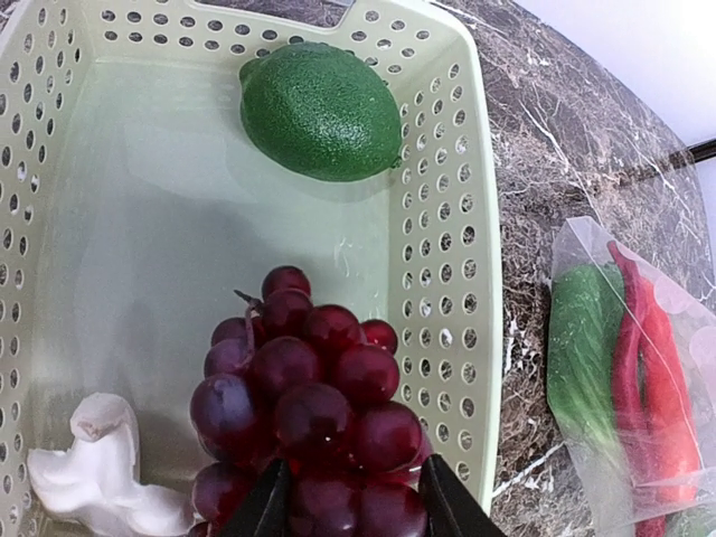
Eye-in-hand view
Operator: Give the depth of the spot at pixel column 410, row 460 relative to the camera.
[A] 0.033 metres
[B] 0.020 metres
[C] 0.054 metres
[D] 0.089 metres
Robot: [D] 0.089 metres
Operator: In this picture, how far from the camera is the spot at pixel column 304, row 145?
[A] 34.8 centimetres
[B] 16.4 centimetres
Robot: [B] 16.4 centimetres
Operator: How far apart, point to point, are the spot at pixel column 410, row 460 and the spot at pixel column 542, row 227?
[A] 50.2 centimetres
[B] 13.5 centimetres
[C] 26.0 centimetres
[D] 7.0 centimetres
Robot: [C] 26.0 centimetres
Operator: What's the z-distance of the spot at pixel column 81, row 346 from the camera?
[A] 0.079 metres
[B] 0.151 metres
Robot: [B] 0.151 metres
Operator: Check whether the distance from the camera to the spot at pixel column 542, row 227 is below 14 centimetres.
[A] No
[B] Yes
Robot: [A] No
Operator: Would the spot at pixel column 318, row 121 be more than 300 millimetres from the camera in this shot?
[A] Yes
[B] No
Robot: [B] No
